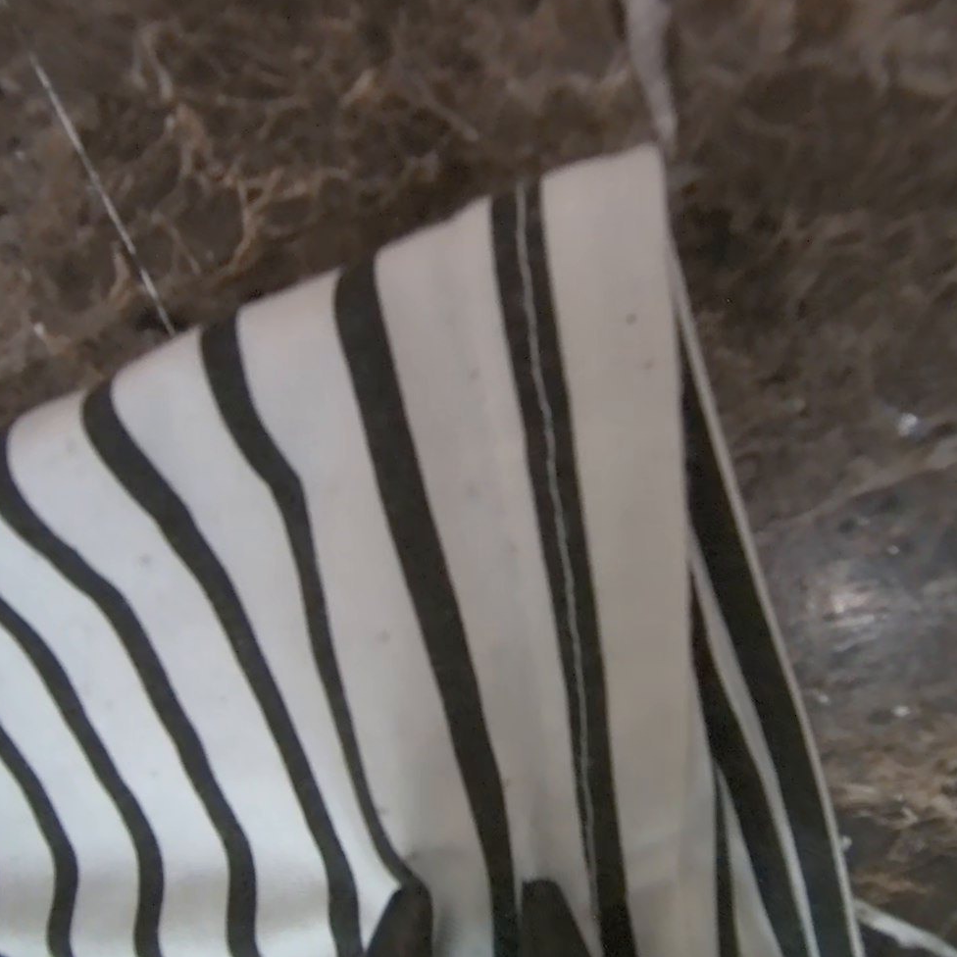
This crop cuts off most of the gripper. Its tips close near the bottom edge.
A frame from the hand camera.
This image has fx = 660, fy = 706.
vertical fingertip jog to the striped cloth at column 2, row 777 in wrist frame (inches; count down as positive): -0.3
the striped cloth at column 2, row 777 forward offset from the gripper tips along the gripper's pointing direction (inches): 0.7
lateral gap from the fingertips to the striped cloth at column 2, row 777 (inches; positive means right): -3.1
